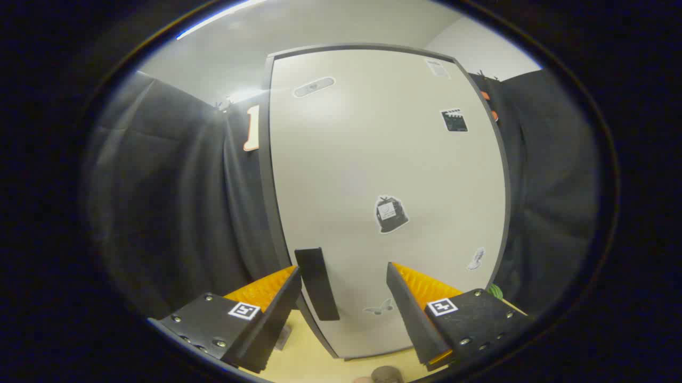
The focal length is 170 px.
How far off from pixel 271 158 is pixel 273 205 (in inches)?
2.66

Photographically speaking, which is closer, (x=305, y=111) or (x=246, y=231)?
(x=305, y=111)

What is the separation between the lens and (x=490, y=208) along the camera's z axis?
20.4 cm

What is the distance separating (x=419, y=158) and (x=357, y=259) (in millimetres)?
165

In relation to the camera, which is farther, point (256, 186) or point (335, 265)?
point (256, 186)

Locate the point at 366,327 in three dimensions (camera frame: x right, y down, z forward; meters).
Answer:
(0.036, 0.252, 0.216)

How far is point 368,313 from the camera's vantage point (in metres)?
0.21

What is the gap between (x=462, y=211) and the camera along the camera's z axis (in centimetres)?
20.5

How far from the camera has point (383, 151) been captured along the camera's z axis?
0.20 meters

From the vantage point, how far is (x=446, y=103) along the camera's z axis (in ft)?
0.64

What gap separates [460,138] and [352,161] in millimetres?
164

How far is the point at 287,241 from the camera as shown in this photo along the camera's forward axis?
0.677ft

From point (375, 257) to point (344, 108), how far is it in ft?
0.73

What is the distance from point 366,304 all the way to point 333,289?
60 mm

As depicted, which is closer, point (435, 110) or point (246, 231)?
point (435, 110)

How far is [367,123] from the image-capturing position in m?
0.20

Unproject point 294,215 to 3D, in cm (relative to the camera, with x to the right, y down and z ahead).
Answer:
(-6.2, 2.4, 20.4)

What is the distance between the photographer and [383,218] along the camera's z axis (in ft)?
0.67

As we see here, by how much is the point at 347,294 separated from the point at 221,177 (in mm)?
790

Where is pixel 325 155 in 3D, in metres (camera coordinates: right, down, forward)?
(-0.024, -0.059, 0.199)

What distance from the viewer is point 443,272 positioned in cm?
21.1
